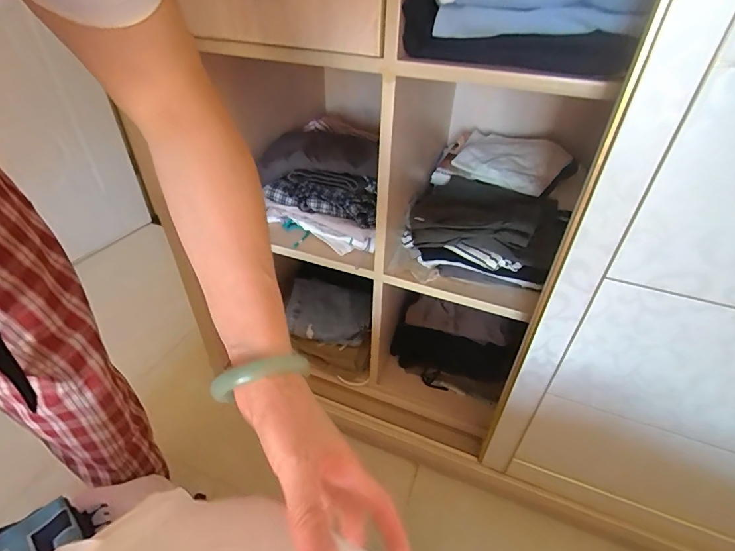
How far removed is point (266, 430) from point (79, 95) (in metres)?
1.615

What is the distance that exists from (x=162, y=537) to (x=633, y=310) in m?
0.562

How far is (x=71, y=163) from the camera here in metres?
1.370

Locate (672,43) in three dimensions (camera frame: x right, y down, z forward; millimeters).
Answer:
(266, -202, 343)

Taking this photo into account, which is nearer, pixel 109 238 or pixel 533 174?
pixel 533 174

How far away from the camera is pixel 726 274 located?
1.479ft

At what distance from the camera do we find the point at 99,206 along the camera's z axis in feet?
4.840

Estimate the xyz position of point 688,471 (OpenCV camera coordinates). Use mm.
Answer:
(526, 321, 644)

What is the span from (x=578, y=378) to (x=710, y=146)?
368 mm

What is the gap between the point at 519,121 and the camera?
0.914 metres

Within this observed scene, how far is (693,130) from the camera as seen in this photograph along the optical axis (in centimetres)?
38.4

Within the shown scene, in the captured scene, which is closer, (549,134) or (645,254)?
(645,254)

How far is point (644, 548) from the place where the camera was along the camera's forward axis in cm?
78.3

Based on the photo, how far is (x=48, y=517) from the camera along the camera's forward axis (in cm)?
38.6

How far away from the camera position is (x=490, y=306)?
27.93 inches

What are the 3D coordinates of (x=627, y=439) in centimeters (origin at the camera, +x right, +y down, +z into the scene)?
(43.3, 27.4, 65.5)

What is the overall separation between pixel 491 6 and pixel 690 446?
702 millimetres

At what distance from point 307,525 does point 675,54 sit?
456 mm

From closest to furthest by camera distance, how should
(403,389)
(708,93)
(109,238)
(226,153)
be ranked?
(226,153) < (708,93) < (403,389) < (109,238)

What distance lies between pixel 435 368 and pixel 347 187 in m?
0.488

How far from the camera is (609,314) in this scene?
53.6 cm

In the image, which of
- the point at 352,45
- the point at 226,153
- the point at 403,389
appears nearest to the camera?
the point at 226,153
